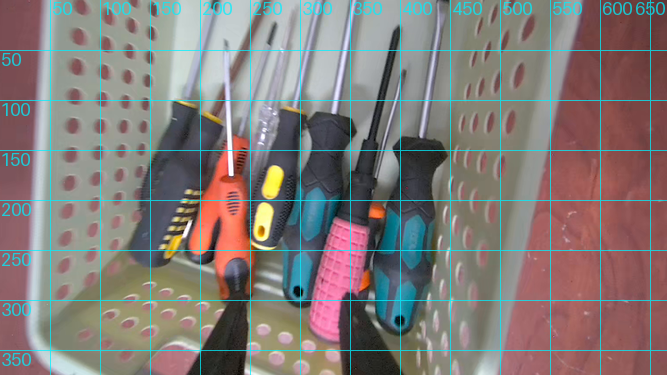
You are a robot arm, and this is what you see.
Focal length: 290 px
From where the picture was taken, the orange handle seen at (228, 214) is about 179 millimeters away.
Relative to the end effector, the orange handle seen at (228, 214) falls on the left.
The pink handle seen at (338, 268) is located 56 millimeters from the end effector's fingertips.
